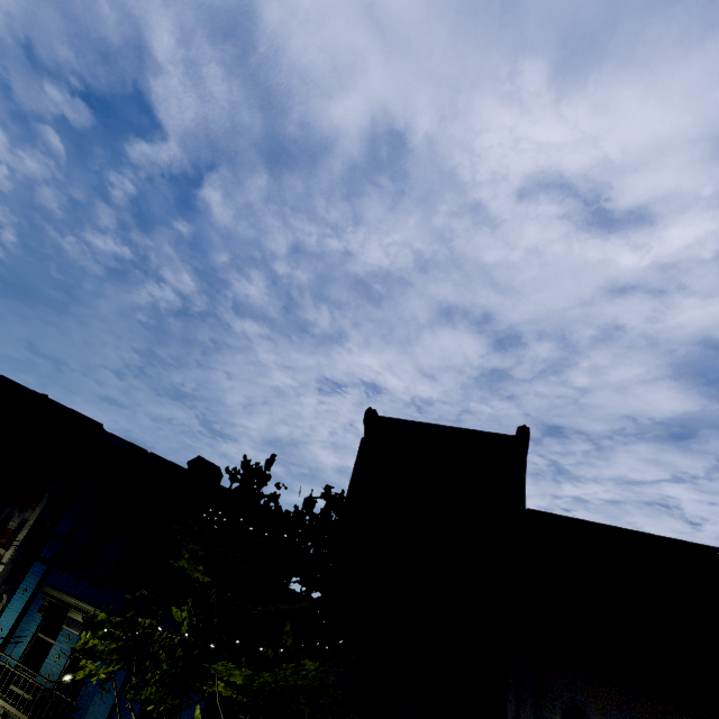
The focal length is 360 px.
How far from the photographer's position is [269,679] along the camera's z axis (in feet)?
20.4

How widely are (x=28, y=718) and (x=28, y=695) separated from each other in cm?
129

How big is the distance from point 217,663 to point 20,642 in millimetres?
10790

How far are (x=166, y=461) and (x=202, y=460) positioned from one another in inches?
336

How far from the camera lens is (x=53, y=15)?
260ft

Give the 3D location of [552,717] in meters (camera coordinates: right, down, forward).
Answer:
(4.38, 8.13, 8.16)

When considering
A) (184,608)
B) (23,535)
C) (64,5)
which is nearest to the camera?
(184,608)

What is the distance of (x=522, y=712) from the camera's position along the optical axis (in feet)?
26.9

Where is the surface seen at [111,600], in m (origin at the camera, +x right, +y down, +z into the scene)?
(-8.08, 7.86, 11.73)

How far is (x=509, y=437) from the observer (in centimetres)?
1152

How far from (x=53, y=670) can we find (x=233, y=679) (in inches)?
377

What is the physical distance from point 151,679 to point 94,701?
6.77m

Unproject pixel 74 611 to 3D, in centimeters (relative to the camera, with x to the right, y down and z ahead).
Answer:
(-924, 818, 1166)

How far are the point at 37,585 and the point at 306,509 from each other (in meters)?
12.3

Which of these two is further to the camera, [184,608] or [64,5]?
[64,5]

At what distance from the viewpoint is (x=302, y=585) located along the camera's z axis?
26.7 ft

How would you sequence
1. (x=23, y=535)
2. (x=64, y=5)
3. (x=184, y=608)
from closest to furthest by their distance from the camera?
(x=184, y=608), (x=23, y=535), (x=64, y=5)

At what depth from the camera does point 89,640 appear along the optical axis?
544 cm

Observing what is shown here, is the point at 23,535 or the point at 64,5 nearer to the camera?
the point at 23,535

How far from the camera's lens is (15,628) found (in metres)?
11.9

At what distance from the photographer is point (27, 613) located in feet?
39.9

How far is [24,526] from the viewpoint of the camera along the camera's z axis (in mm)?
14453
